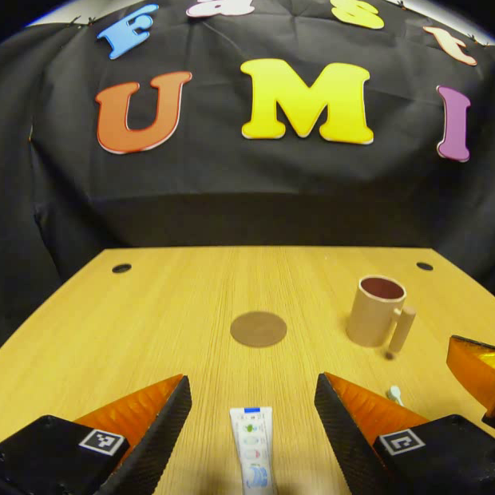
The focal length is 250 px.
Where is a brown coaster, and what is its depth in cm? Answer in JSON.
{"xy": [258, 326], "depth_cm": 39.3}
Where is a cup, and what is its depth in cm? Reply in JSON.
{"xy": [378, 309], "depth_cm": 31.3}
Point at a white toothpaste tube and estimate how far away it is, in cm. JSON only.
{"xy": [251, 418], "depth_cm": 24.1}
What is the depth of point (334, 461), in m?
0.195
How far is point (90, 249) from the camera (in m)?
0.660
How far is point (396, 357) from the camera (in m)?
0.326
